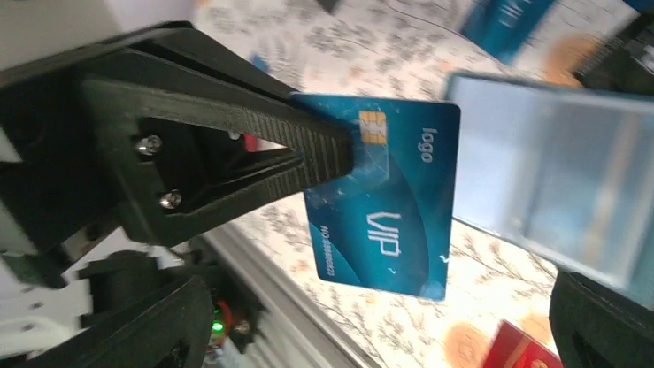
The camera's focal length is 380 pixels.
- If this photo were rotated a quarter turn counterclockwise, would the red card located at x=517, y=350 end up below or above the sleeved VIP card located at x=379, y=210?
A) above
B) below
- A)
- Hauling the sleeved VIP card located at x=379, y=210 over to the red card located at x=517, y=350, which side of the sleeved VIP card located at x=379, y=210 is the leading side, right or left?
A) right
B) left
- A)
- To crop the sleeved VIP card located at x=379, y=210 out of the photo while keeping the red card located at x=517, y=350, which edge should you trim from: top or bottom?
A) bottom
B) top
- B)
